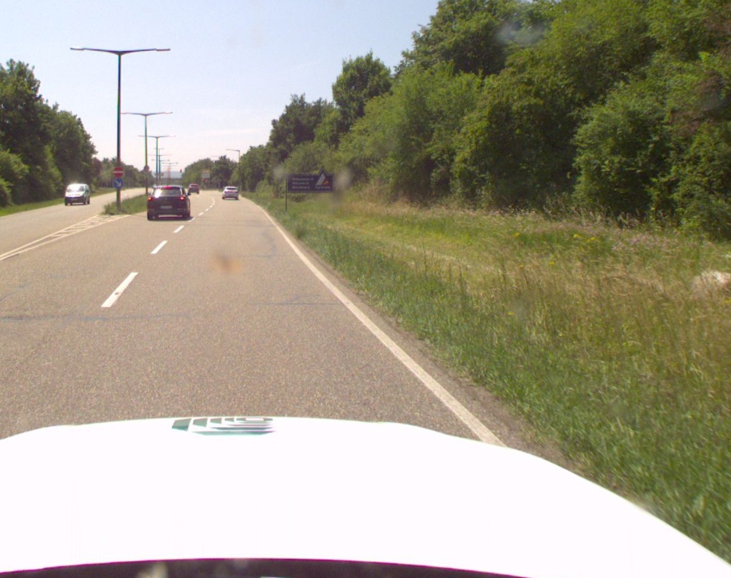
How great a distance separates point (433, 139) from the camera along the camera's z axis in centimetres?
3509

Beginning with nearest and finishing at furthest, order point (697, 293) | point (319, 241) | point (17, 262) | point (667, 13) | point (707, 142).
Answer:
point (697, 293)
point (17, 262)
point (319, 241)
point (707, 142)
point (667, 13)

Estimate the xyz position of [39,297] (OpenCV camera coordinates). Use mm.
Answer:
(-4439, 195, 7801)

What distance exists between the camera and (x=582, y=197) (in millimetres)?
22718

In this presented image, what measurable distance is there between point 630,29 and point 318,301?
2366 cm

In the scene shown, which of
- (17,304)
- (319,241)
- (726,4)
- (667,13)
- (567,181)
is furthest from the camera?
(567,181)

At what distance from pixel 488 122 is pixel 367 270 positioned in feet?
66.2

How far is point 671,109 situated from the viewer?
70.9ft

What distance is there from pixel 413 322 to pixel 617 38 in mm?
21924

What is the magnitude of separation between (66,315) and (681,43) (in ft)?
70.7

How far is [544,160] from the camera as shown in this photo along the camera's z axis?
85.9 ft

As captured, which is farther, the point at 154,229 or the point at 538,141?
the point at 538,141

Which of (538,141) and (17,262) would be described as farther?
(538,141)

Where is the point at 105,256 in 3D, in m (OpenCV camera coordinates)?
(-5.64, -0.61, 12.62)

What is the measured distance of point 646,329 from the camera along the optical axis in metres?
5.91

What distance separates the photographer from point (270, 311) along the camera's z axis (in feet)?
24.6

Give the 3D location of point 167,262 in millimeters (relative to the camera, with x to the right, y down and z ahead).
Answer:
(-3924, -451, 11737)

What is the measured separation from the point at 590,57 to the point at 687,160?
641cm

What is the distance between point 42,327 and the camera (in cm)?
622

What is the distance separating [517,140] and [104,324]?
2400cm

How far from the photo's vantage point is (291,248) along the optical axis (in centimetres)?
1492

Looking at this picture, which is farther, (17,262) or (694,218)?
(694,218)

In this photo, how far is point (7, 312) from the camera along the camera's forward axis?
22.5 feet
